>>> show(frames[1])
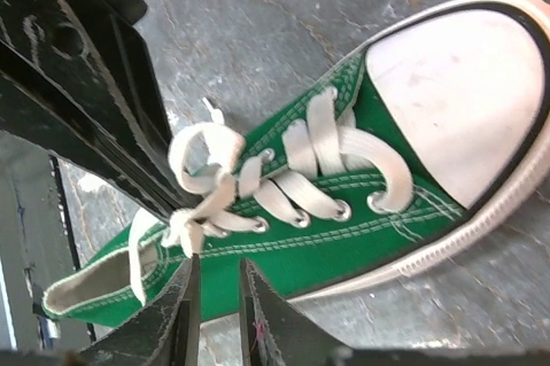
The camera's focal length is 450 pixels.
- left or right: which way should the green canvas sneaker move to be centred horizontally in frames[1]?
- left
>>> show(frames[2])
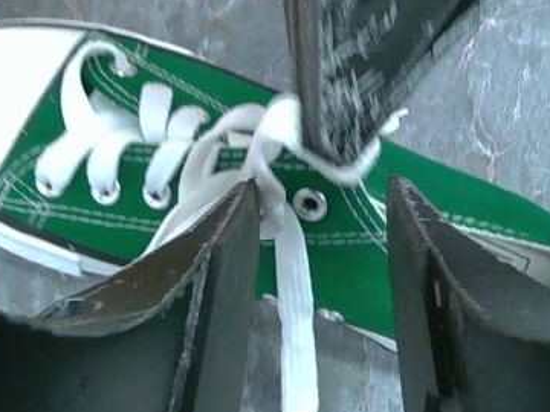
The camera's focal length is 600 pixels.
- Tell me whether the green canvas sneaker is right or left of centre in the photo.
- left
